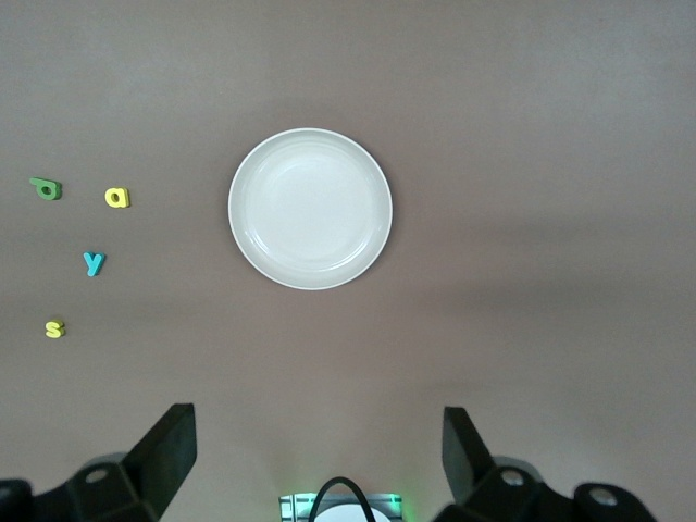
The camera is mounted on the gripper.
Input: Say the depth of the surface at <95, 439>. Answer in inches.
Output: Approx. 25.3in.
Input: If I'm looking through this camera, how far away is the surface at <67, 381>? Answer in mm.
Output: Approx. 612mm.
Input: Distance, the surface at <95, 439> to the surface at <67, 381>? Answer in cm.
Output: Approx. 10.6cm.
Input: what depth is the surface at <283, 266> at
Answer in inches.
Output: Approx. 21.5in.
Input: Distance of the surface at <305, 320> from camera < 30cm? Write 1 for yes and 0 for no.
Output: 0
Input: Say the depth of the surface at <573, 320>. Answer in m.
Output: Approx. 0.577m.
